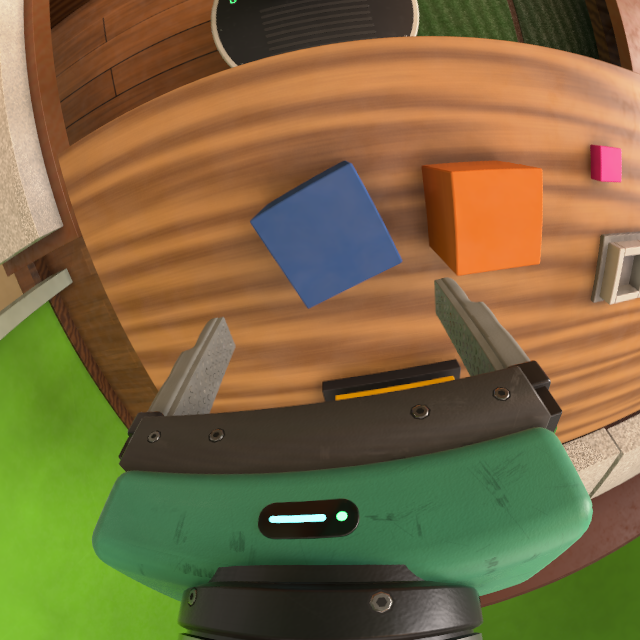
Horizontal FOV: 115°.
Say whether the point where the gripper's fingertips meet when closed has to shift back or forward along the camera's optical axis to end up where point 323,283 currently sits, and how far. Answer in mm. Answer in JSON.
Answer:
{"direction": "forward", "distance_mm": 125}

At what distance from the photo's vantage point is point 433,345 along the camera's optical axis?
1.389ft

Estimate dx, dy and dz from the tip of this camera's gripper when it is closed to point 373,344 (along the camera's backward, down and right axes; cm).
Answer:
(-25.9, 3.6, 6.7)

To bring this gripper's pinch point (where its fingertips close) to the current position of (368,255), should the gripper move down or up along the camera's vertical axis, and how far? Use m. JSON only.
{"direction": "up", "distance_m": 0.054}

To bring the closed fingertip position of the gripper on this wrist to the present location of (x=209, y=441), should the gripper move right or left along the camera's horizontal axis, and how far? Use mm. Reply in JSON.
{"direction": "left", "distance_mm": 33}

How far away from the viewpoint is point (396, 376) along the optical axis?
0.432m

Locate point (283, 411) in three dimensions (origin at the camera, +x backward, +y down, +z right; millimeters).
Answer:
(-78, 23, -9)

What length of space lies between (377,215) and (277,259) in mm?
96

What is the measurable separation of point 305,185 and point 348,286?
0.326 feet

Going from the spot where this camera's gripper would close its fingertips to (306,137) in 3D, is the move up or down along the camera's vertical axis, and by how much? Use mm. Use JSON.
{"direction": "up", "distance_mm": 188}

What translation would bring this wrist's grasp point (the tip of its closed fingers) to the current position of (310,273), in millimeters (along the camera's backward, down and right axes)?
(-121, -39, -14)

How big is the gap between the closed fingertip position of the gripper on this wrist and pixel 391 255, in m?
0.136

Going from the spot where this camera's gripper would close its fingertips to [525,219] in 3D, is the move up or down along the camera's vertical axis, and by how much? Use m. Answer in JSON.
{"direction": "up", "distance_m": 0.090}

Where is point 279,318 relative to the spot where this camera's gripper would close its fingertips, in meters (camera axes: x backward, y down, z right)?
(-0.242, 0.001, -0.057)

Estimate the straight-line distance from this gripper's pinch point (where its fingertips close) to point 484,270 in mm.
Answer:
187

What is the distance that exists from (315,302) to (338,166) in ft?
0.420

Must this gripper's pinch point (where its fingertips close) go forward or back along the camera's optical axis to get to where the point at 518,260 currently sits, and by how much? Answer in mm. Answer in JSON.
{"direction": "forward", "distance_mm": 97}

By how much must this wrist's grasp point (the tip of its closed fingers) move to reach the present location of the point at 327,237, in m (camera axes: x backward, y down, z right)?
(-0.103, -0.068, 0.001)

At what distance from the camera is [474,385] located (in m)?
0.071

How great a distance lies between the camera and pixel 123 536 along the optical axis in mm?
49
